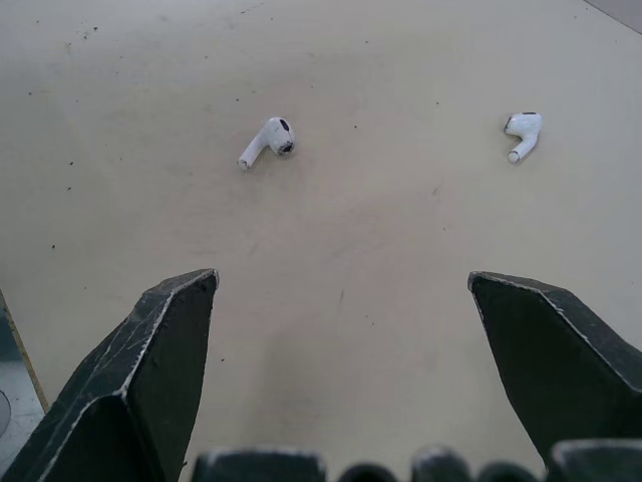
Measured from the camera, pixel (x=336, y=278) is 6in away.
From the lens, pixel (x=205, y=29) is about 9in away.
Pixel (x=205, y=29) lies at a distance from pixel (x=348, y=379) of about 8in.
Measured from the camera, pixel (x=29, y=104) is 8in away.
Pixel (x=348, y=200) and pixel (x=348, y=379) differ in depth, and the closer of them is pixel (x=348, y=379).
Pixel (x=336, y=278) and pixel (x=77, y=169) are 5in apart.
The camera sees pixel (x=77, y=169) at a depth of 7in.
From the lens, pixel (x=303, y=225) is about 7in away.
